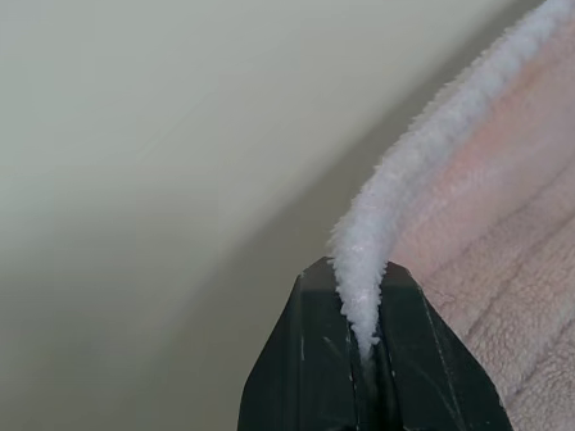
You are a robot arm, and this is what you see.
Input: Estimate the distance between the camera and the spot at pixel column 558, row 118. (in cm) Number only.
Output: 12.1
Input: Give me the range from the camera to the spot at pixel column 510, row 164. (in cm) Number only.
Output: 11.2
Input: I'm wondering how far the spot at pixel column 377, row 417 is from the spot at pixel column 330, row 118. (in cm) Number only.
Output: 10.1
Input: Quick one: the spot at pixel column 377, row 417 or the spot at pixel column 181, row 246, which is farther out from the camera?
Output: spot at pixel column 181, row 246
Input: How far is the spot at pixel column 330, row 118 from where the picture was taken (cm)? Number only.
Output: 14.9
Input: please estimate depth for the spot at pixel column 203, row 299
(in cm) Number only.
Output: 12.6
